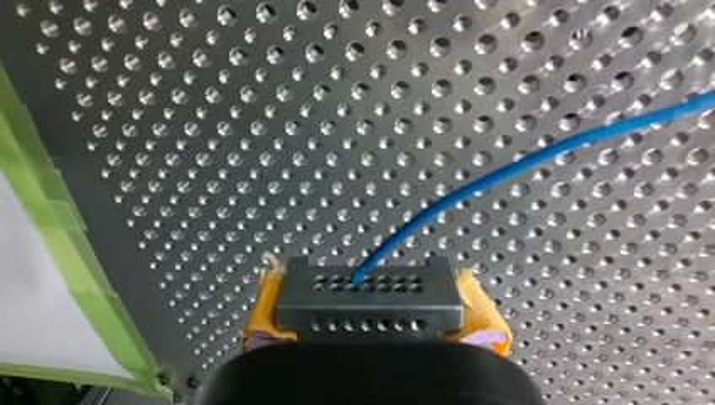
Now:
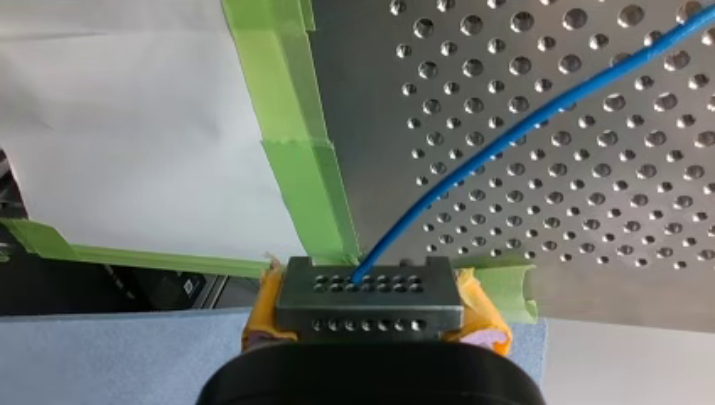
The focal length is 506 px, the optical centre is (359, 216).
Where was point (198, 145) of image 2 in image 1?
[26, 291]
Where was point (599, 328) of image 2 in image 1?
out of view
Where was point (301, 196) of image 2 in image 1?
[104, 328]
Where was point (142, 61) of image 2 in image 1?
out of view
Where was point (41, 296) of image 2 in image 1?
out of view
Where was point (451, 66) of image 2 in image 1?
[174, 255]
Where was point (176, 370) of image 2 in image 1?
out of view
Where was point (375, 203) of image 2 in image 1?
[156, 334]
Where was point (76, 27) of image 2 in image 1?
out of view
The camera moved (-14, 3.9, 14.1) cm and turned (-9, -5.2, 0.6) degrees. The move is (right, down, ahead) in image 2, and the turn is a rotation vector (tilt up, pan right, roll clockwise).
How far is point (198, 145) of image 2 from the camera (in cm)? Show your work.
Match in image 1: (26, 291)
Lens distortion: small
With the camera's turn undone = (26, 291) rotated by (9, 5.2, -0.6) degrees = (92, 212)
Parallax in x = 92 − 198 = -106 px
Pixels from centre = 92 − 359 = -267 px
Depth = (focal length × move right − pixels from centre × move ahead) ÷ parallax = (506 × (-14) − (-267) × 14.1) ÷ (-106) = (-7084 − (-3764.7)) ÷ (-106) = -3319.3 ÷ (-106) = 31.3 cm
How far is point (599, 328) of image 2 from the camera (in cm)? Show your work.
Match in image 1: out of view, so can't triangulate
Depth ≈ 36.2 cm
